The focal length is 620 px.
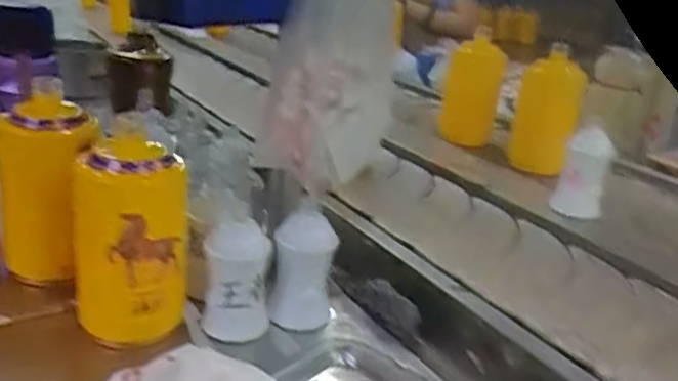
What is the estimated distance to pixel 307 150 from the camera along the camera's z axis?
524mm

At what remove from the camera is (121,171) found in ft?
1.56

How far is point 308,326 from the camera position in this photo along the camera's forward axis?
56.8 centimetres

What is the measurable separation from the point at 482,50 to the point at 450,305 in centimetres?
52.6

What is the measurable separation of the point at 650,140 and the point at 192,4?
2.684 feet

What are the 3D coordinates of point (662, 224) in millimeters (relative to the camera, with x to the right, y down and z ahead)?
(404, 43, 776)

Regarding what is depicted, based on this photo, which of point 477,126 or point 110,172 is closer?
point 110,172

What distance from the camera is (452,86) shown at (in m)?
1.00

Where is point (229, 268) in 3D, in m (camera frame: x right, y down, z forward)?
(-0.090, 0.065, 0.514)

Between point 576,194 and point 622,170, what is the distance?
0.810ft

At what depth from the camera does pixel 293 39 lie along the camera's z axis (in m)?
0.51

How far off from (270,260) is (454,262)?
229 mm

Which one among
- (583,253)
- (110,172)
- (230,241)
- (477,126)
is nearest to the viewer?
(110,172)

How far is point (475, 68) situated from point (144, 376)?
715mm

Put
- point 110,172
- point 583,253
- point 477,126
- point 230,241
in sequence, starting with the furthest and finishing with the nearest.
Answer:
point 477,126 > point 583,253 > point 230,241 > point 110,172

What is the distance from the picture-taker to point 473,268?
64.4 cm

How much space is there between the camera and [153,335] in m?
0.51

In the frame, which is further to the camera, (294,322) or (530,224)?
(530,224)

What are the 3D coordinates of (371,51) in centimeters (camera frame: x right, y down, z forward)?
(2.7, -11.6, 51.9)

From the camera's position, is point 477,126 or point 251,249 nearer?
point 251,249

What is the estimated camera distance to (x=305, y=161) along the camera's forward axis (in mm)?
533

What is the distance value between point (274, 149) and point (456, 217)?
1.049ft

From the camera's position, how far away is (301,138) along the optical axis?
0.51m
